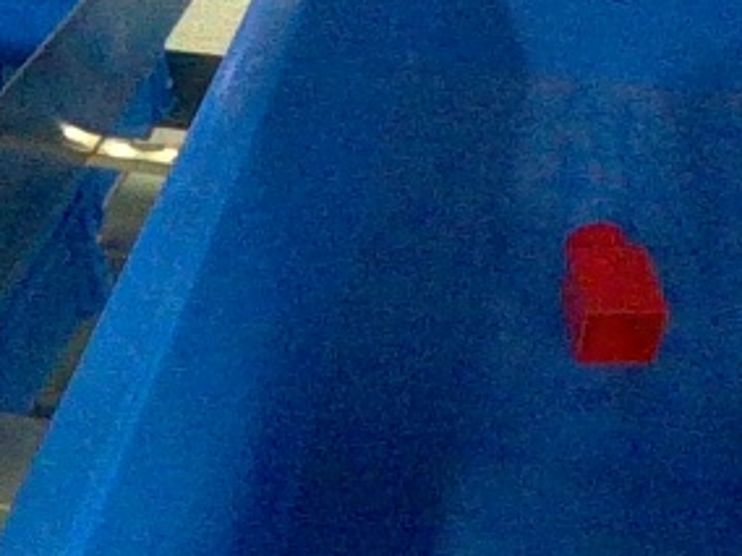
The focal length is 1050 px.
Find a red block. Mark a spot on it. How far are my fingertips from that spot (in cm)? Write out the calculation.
Where the fingertips would meet: at (372, 440), depth ≈ 10.1 cm
Red block: at (612, 296), depth ≈ 41.2 cm
Ahead = object depth − fingertip depth = 41.2 − 10.1 = 31.1 cm
Right of the fingertips ≈ 12.3 cm
Down from the fingertips ≈ 1.4 cm
Distance = √(ahead² + right² + down²) = √(31.1² + 12.3² + 1.4²) = 33.5 cm
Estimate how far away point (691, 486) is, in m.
0.39
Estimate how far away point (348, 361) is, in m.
0.43
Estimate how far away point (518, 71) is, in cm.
57.3
